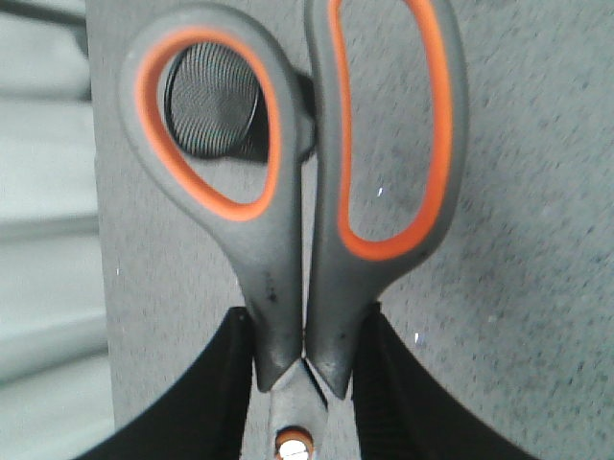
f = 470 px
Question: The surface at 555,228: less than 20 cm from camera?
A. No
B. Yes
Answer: A

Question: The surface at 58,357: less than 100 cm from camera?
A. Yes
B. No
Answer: A

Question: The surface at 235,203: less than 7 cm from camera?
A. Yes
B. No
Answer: B

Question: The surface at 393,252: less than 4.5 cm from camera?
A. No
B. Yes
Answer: A

